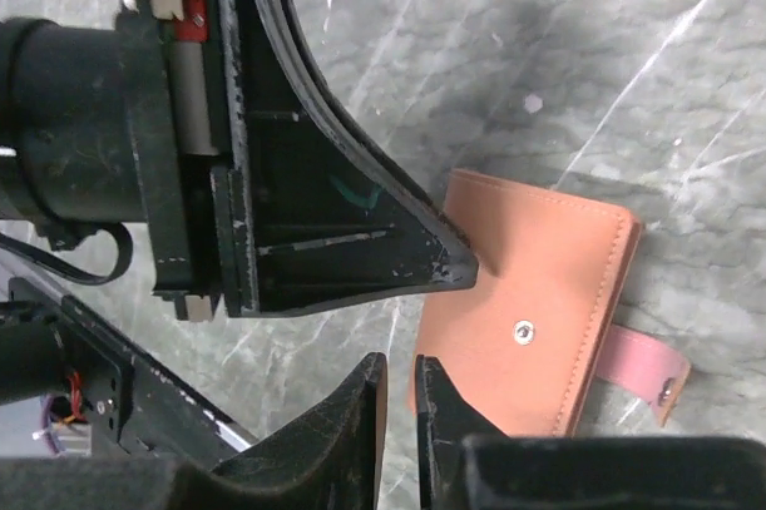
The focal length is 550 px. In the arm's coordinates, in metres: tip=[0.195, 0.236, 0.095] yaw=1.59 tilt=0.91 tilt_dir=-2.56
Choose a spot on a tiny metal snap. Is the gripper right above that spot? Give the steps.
Tiny metal snap: at (524, 328)
Where the gripper would land: (513, 326)
Gap right in the picture ≈ 0.005 m
Gap up in the picture ≈ -0.001 m
Picture right, in the arm's axes = (cos(yaw), sin(yaw)) = (cos(1.59), sin(1.59)) = (-0.019, 1.000)
Picture up, in the arm's axes = (-sin(yaw), cos(yaw)) = (-1.000, -0.019)
Move = gap right · picture right + gap up · picture up = 0.005 · (-0.019, 1.000) + (-0.001) · (-1.000, -0.019) = (0.001, 0.005) m
Goal = tip + move = (0.195, 0.236) + (0.001, 0.005) = (0.196, 0.241) m
Distance to move = √(0.001² + 0.005²) = 0.005 m
Lined up (within 0.02 m)? 0.005 < 0.02, so yes
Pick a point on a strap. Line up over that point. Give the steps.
Strap: at (643, 366)
Where the gripper would land: (513, 326)
Gap right in the picture ≈ 0.044 m
Gap up in the picture ≈ -0.014 m
Picture right, in the arm's axes = (cos(yaw), sin(yaw)) = (cos(1.59), sin(1.59)) = (-0.019, 1.000)
Picture up, in the arm's axes = (-sin(yaw), cos(yaw)) = (-1.000, -0.019)
Move = gap right · picture right + gap up · picture up = 0.044 · (-0.019, 1.000) + (-0.014) · (-1.000, -0.019) = (0.013, 0.044) m
Goal = tip + move = (0.195, 0.236) + (0.013, 0.044) = (0.208, 0.280) m
Distance to move = √(0.013² + 0.044²) = 0.046 m
Lined up before the move (within 0.02 m)? 0.046 ≥ 0.02, so no
